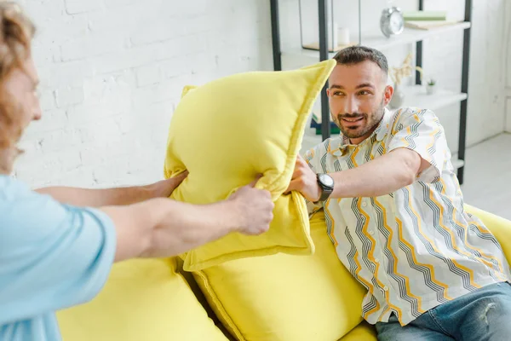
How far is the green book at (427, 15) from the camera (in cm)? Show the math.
Edge pixels: (403, 15), (446, 15)
True size ≈ 24.1 cm
Apparent size = 446 − 403 = 43 px
Focal length ≈ 610 px
Distance = focal length × true size ÷ apparent size = 610 × 24.1 ÷ 43 = 341.9 cm
